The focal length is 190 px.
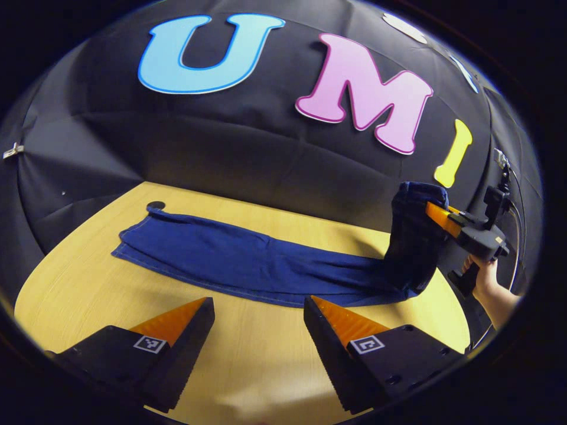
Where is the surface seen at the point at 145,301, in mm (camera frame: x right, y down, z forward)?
(-205, 156, 199)

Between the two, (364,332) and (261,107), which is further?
(261,107)

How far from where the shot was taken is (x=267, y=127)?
1.296ft

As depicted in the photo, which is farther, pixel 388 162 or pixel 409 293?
pixel 388 162

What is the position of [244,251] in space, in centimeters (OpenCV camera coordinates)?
(-8.2, 9.3, 38.6)

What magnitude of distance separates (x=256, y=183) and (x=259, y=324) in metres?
0.408

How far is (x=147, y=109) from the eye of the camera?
31.5 centimetres

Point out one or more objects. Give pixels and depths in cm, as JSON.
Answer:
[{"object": "jeans", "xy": [250, 259], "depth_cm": 36.9}]

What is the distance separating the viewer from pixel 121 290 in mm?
193

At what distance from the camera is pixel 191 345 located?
71 millimetres

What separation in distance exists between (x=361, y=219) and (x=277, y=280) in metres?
0.430

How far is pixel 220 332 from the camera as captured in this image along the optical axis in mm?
204

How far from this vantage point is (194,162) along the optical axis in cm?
46.2

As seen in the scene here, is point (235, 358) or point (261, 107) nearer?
point (235, 358)

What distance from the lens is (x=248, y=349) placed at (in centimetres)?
19.1

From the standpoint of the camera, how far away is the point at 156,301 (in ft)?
0.685

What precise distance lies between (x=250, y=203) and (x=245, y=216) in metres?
0.089

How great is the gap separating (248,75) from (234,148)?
211mm
